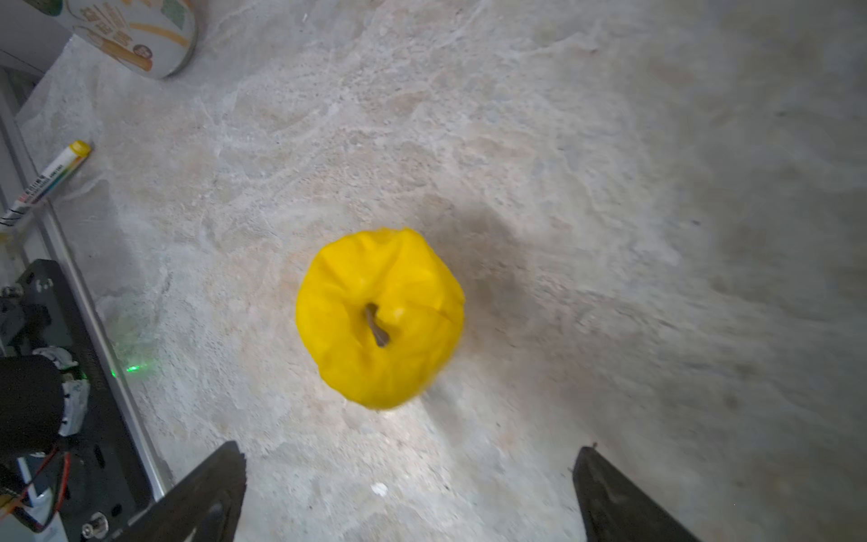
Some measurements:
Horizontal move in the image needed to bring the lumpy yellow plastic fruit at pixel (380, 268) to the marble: right.
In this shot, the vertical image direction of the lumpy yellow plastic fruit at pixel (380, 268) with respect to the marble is down.
